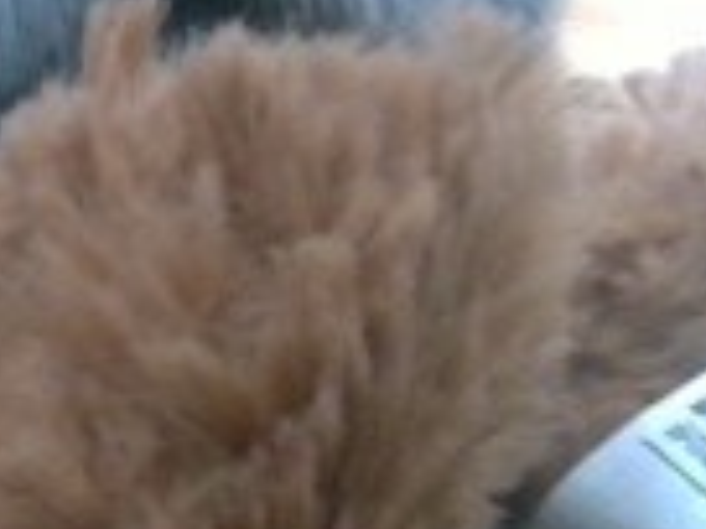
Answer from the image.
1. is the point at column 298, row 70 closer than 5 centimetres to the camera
no
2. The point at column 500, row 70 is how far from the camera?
8.1 centimetres.
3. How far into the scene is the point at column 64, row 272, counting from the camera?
Maybe 7.1 centimetres.
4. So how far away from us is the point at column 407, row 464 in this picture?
Roughly 7.4 centimetres from the viewpoint.
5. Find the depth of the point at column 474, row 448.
The depth is 7.6 centimetres.
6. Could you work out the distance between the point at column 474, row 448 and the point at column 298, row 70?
It comes to 2.7 centimetres.
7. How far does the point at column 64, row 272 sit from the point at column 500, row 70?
It's about 3.2 centimetres.
